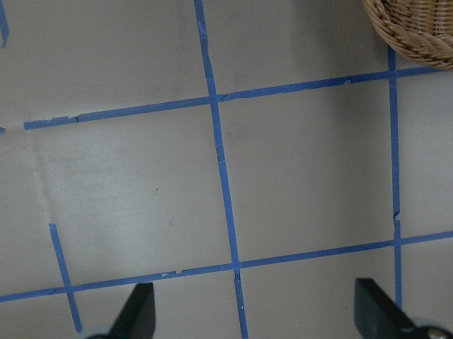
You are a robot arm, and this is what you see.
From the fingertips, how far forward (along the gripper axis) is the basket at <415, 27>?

About 0.271 metres, forward only.

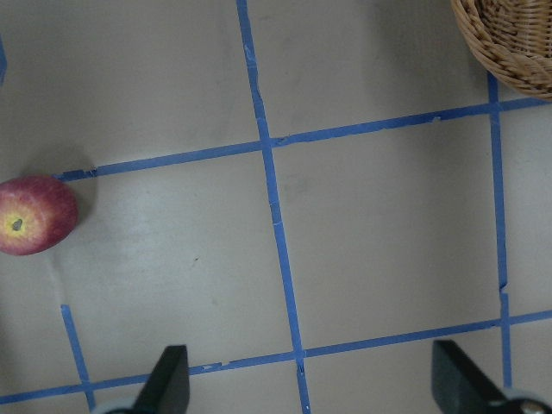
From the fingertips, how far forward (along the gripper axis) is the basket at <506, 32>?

About 0.249 metres, forward only.

